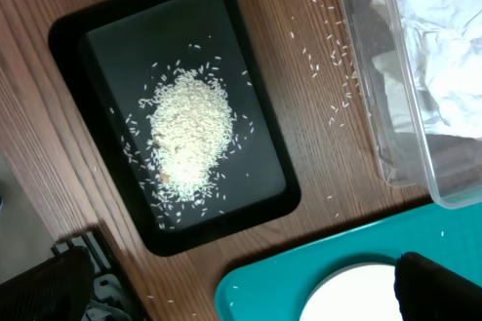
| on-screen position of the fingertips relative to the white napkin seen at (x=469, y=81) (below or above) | below |
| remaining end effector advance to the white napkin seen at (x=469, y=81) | 26cm |
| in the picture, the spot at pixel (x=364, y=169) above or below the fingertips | above |
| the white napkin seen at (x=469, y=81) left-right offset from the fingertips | right: 23cm |
